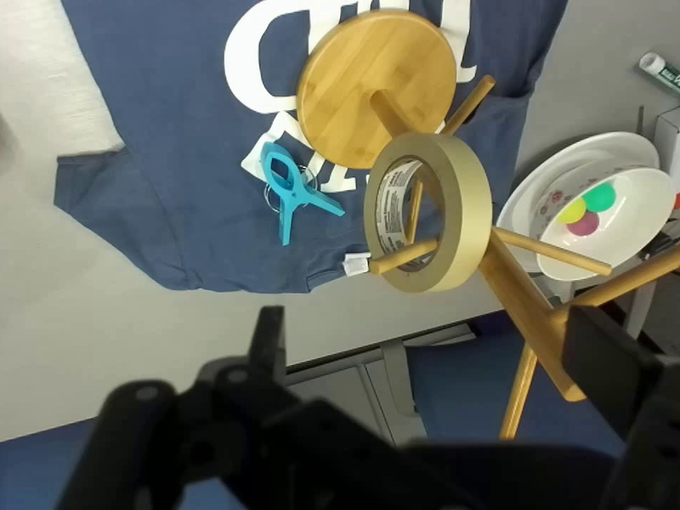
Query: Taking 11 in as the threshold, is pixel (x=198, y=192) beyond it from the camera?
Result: Yes.
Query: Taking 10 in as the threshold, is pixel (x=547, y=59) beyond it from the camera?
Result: Yes.
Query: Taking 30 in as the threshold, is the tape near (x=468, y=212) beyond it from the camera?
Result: No.
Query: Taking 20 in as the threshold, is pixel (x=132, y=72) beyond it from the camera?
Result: No.
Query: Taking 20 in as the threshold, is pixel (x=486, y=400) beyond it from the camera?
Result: Yes.
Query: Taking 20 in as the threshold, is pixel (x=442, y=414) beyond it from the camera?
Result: Yes.
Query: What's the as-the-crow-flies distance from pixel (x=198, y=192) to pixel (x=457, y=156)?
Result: 12.3 in.
